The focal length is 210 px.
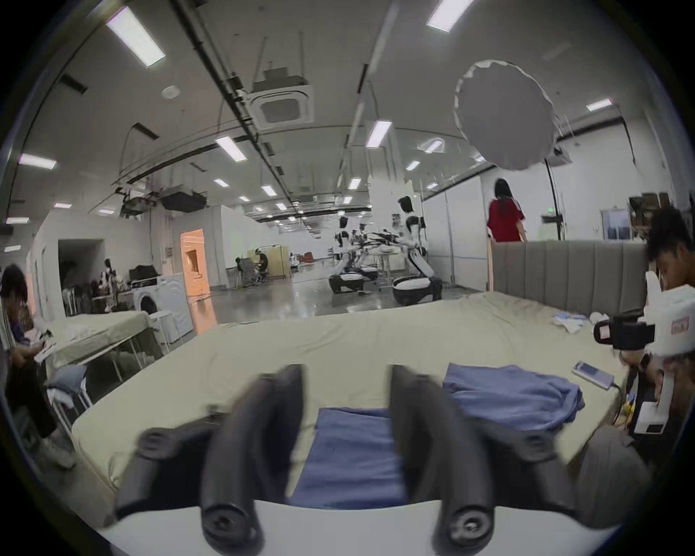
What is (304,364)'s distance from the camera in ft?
2.113

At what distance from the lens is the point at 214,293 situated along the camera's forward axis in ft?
20.008

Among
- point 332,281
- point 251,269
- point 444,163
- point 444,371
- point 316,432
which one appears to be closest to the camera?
point 316,432

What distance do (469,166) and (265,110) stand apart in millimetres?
9146

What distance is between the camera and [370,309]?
291.4 cm

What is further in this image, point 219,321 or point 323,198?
point 323,198

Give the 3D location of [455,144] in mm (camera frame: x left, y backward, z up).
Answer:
(-4487, -6580, 5581)

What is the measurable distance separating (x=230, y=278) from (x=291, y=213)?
372.8cm

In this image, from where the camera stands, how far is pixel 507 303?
0.934 m

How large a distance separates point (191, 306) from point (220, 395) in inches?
214.40

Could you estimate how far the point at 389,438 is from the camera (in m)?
0.309

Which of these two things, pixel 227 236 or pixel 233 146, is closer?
pixel 233 146

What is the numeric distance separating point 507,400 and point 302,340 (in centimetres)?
77.5

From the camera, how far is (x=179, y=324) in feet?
6.753

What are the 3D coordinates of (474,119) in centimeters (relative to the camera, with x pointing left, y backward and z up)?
(-93.9, -102.3, 118.5)

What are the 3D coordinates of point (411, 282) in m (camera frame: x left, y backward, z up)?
(-0.895, -2.803, -0.050)

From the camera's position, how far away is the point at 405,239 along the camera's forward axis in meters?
2.633

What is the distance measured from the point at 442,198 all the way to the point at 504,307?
128.31 inches

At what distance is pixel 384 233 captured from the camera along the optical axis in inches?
102.48

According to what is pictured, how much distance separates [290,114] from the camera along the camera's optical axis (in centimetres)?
262.0

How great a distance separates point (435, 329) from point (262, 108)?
3.642m

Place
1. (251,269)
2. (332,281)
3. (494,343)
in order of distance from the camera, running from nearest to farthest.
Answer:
(494,343), (332,281), (251,269)

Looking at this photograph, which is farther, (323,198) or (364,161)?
(323,198)
